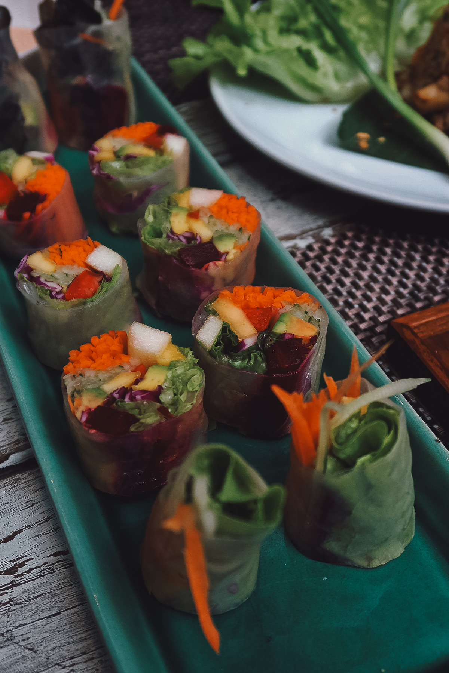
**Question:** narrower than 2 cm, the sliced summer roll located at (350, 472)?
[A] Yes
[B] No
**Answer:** B

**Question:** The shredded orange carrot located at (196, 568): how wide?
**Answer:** 0.4 cm.

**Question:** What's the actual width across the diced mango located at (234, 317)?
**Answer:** 0.6 cm.

